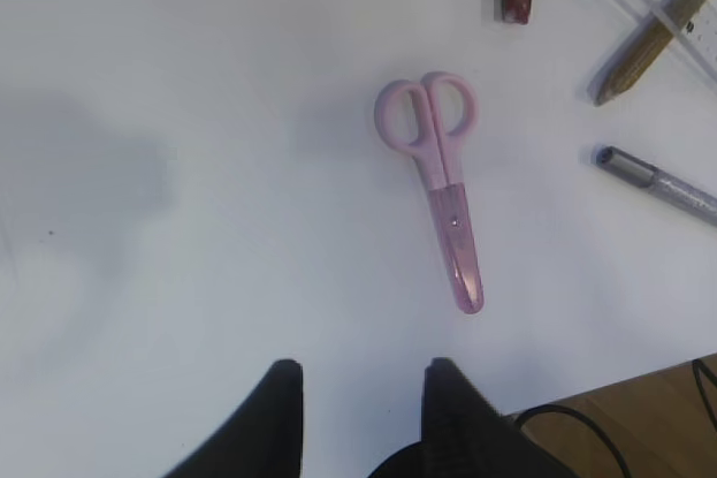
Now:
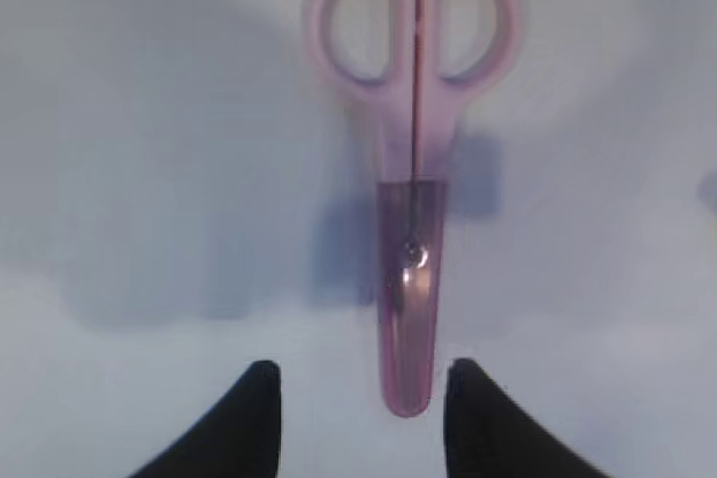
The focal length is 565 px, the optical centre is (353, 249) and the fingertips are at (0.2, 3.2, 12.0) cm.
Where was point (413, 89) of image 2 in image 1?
[438, 141]
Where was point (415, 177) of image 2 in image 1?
[449, 183]
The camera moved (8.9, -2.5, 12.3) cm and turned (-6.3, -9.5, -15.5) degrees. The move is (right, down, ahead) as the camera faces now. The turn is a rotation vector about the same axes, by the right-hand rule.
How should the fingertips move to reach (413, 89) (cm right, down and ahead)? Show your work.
In image 1: (438, 141)
Lens distortion: small
Without the rotation = (438, 141) rotated by (6.3, 9.5, 15.5) degrees = (577, 111)
Parallax in x = 577 - 413 = 164 px
Pixels from centre = 577 - 353 = 224 px
Depth = (focal length * move right - pixels from centre * move ahead) / parallax = (565 * 8.9 - 224 * 12.3) / 164 = (5028.5 - 2755.2) / 164 = 2273.3 / 164 = 13.9 cm
Right of the camera = (x - centre x) * depth / focal length = (413 - 353) * 13.9 / 565 = 1.5 cm
Down from the camera = (y - centre y) * depth / focal length = (89 - 249) * 13.9 / 565 = -3.9 cm
Offset = (right, down, depth) - fingertips = (1.5, -3.9, 13.9) - (0.2, 3.2, 12.0) = (1.3, -7.1, 1.9) cm
If I closed now, would that point be between the fingertips? no
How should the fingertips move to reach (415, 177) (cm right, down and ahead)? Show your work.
In image 1: (449, 183)
Lens distortion: small
Without the rotation = (449, 183) rotated by (6.3, 9.5, 15.5) degrees = (575, 158)
Parallax in x = 575 - 415 = 160 px
Pixels from centre = 575 - 353 = 222 px
Depth = (focal length * move right - pixels from centre * move ahead) / parallax = (565 * 8.9 - 222 * 12.3) / 160 = (5028.5 - 2730.6) / 160 = 2297.9 / 160 = 14.4 cm
Right of the camera = (x - centre x) * depth / focal length = (415 - 353) * 14.4 / 565 = 1.6 cm
Down from the camera = (y - centre y) * depth / focal length = (177 - 249) * 14.4 / 565 = -1.8 cm
Offset = (right, down, depth) - fingertips = (1.6, -1.8, 14.4) - (0.2, 3.2, 12.0) = (1.4, -5.0, 2.4) cm
If I closed now, would that point be between the fingertips? no
